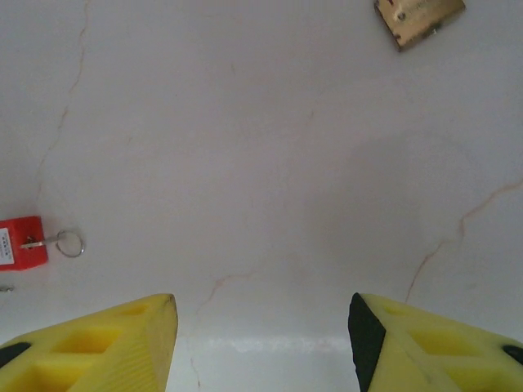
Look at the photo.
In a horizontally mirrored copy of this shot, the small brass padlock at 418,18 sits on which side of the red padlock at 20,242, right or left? left
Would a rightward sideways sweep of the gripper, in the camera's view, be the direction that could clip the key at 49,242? no
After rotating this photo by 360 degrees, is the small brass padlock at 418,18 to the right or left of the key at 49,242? right
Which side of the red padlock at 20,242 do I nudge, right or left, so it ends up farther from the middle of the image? right
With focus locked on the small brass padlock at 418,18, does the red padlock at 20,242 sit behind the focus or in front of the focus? behind the focus
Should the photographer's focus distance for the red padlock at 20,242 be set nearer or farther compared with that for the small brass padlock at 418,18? farther
